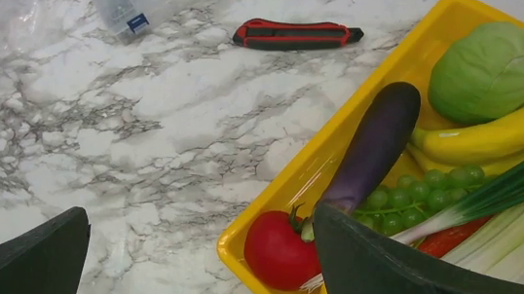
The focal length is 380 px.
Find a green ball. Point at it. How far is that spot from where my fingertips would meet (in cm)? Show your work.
Where the fingertips would meet: at (199, 215), depth ≈ 14.9 cm
Green ball: at (480, 73), depth ≈ 33.7 cm
Forward = object depth - fingertip depth = 33.7 - 14.9 = 18.8 cm
Right of the fingertips ≈ 24.3 cm
Down from the fingertips ≈ -10.1 cm
Straight-line distance = √(forward² + right² + down²) = √(18.8² + 24.3² + (-10.1)²) = 32.3 cm
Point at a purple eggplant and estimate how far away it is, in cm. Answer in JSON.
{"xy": [373, 148], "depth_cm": 36.3}
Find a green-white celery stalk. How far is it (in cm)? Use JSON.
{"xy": [475, 211], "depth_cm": 32.8}
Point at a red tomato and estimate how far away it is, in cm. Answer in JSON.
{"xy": [280, 250], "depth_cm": 34.4}
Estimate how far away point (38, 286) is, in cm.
10.6
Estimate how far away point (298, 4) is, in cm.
51.3
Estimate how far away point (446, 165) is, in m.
0.37
